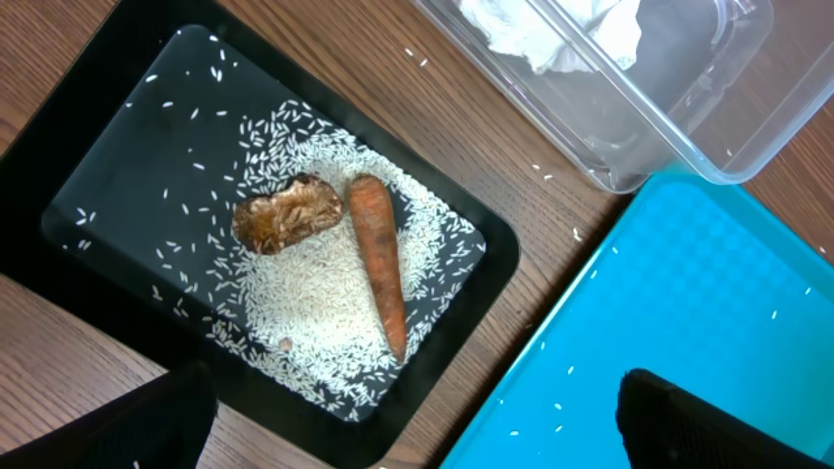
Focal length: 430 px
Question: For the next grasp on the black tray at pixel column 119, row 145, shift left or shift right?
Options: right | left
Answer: left

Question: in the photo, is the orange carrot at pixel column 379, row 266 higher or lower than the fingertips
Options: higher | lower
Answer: higher

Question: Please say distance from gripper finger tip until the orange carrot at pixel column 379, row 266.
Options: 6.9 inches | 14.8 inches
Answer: 6.9 inches

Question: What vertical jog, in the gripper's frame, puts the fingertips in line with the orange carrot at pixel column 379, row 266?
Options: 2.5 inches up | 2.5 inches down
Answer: 2.5 inches down

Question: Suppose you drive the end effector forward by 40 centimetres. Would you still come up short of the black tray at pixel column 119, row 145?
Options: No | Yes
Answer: No

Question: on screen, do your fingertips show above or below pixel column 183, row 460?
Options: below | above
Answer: above

